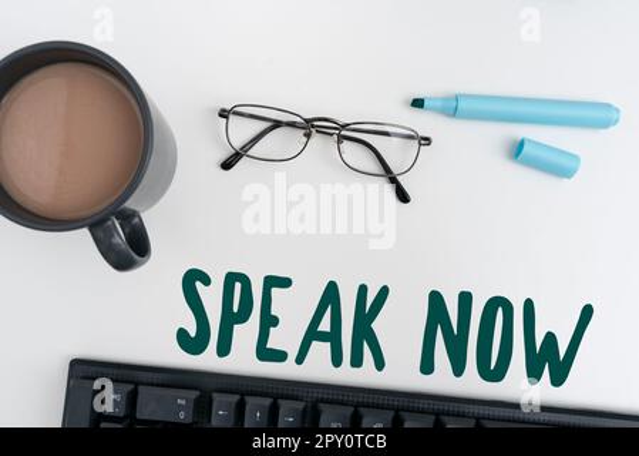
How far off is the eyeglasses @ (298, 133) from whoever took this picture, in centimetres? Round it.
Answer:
55 centimetres
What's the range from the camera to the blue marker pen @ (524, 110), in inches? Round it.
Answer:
21 inches
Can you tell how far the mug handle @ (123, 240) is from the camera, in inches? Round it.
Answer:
18 inches
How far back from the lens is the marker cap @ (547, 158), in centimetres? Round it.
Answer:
54 centimetres
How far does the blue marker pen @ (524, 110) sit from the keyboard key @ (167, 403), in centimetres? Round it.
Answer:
27 centimetres
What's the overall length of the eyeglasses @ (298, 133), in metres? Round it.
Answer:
0.12 metres
